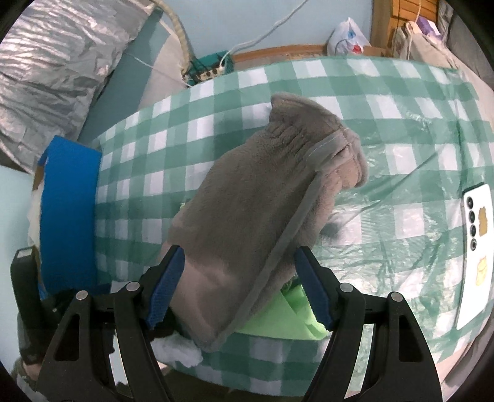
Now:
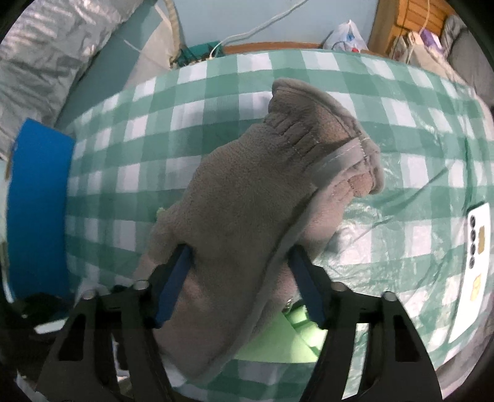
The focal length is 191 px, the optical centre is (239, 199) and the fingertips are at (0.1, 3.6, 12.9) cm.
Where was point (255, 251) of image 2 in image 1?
[256, 236]
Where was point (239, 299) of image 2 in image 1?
[242, 279]
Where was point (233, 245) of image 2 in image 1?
[238, 231]
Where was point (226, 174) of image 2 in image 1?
[233, 170]
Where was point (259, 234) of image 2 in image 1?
[260, 221]
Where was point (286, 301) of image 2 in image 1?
[285, 281]
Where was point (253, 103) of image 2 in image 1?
[253, 114]
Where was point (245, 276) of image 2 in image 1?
[247, 260]
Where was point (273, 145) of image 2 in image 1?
[270, 145]
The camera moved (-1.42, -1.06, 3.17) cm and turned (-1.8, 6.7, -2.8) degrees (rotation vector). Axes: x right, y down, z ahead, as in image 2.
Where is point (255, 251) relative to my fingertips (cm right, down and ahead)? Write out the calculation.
In image 1: (256, 236)
Lens distortion: small
Without the rotation = (256, 236) rotated by (1.8, -6.7, 2.8) degrees = (232, 230)
Shift in x = 232 - 255 = -23 px
Pixels from centre = 232 - 239 = -7 px
Depth = (focal length * move right - pixels from centre * move ahead) / shift = (191 * (-1.42) - (-7) * 3.17) / (-23) = (-271.22 - (-22.19)) / (-23) = -249.03 / (-23) = 10.8 cm
Right of the camera = (x - centre x) * depth / focal length = (255 - 239) * 10.8 / 191 = 0.9 cm
Down from the camera = (y - centre y) * depth / focal length = (251 - 199) * 10.8 / 191 = 2.9 cm
From the fingertips = (right, down, depth) - fingertips = (0.9, 2.9, 10.8) - (0.1, 3.6, 12.9) = (0.8, -0.7, -2.1) cm
Between the fingers? maybe
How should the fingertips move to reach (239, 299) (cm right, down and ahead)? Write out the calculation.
In image 1: (242, 279)
Lens distortion: too large to triangulate
Estimated depth: about 11.1 cm
Right of the camera: about 0.0 cm
Down from the camera: about 6.4 cm
From the fingertips = (right, down, depth) - fingertips = (0.0, 6.4, 11.1) - (0.1, 3.6, 12.9) = (-0.1, 2.8, -1.8) cm
Between the fingers? no
